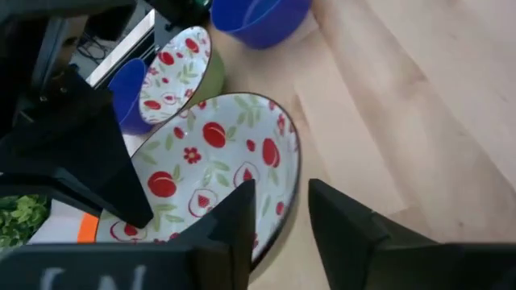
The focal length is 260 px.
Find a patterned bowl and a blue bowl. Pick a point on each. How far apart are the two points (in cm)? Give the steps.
Patterned bowl: pixel (183, 81), depth ≈ 34.1 cm
Blue bowl: pixel (260, 21), depth ≈ 25.4 cm
Offset across the image ≈ 10.8 cm
Depth offset = 34.1 - 25.4 = 8.7 cm
Distance = √(offset across the image² + depth offset²) = √(10.8² + 8.7²) = 13.9 cm
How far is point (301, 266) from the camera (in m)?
0.20
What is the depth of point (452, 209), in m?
0.15
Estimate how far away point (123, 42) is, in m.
0.56
